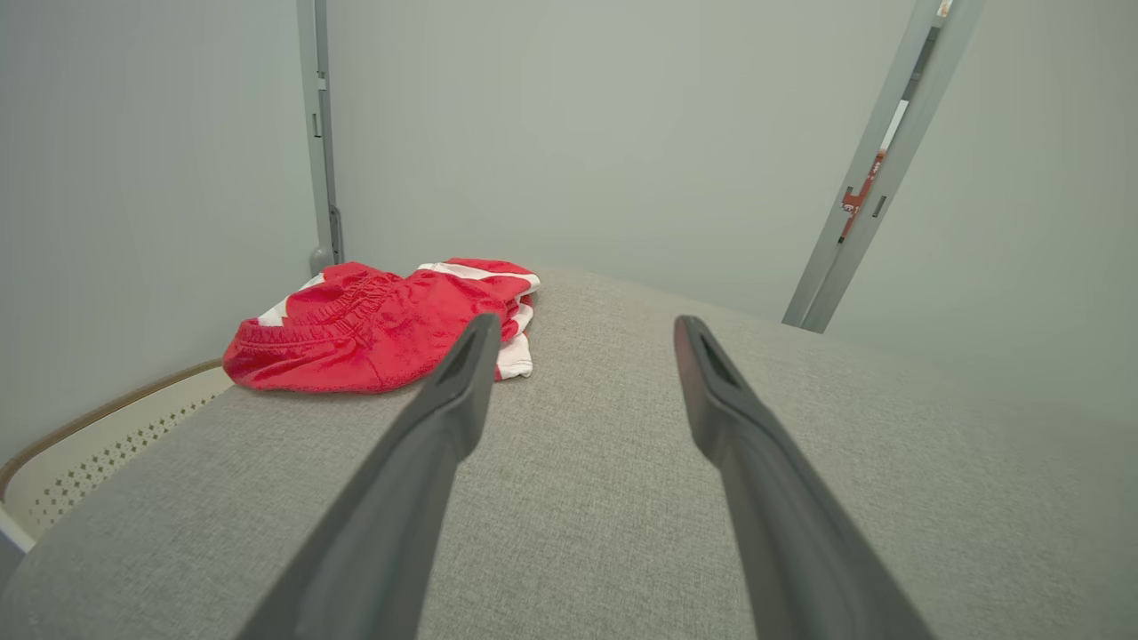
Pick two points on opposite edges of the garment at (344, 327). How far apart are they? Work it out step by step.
Real span ~ 21.6 cm
Edge pixels: (237, 332), (529, 321)
Apparent span = sqrt((529 - 237)**2 + (332 - 321)**2) = 292 px
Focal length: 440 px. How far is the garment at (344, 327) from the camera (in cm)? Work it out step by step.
Distance from the camera = focal length * real span / apparent span = 440 * 21.6 / 292 = 32.5 cm
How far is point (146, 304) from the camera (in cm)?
51.3
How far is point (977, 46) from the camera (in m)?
0.571
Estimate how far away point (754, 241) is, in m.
0.757
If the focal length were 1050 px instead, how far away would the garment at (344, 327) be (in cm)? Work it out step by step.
Distance from the camera = focal length * real span / apparent span = 1050 * 21.6 / 292 = 77.7 cm
